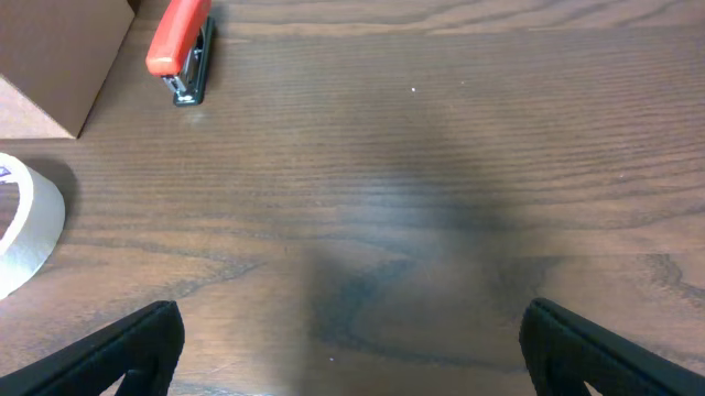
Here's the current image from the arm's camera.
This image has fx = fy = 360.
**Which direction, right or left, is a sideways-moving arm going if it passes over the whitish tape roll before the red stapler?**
right

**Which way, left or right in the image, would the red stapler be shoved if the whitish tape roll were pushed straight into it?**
right

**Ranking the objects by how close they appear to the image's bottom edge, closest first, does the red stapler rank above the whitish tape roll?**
no

